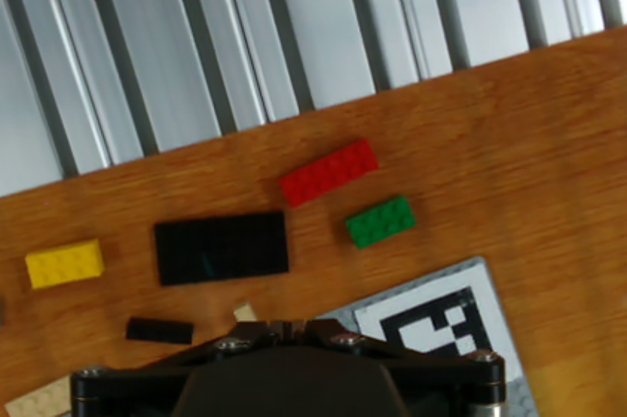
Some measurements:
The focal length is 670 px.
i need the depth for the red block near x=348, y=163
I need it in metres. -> 0.324 metres
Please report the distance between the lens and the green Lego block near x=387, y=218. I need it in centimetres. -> 33.0 centimetres
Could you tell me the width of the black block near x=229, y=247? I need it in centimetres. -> 3.0 centimetres
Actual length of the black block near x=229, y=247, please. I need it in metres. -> 0.063 metres
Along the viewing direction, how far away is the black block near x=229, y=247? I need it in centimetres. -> 33.0 centimetres
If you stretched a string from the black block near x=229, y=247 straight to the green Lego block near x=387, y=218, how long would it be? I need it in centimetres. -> 7.9 centimetres
